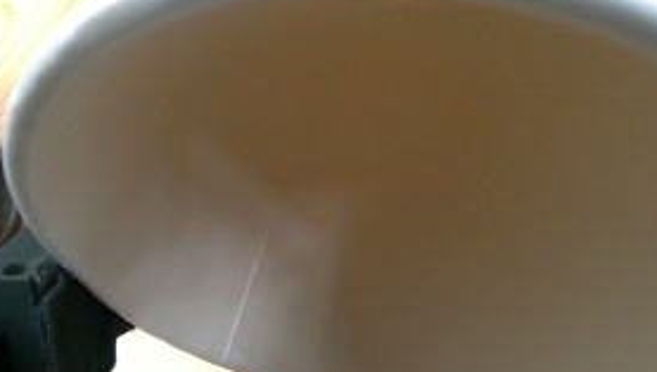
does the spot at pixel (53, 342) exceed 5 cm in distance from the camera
yes
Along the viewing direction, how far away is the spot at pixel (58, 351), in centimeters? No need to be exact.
7 cm
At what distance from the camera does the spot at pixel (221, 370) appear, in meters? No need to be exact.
0.20 m
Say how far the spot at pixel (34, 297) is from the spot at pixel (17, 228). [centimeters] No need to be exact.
17 cm
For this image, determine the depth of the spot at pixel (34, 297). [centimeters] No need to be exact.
7 cm
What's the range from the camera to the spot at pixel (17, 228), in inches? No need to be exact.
8 in
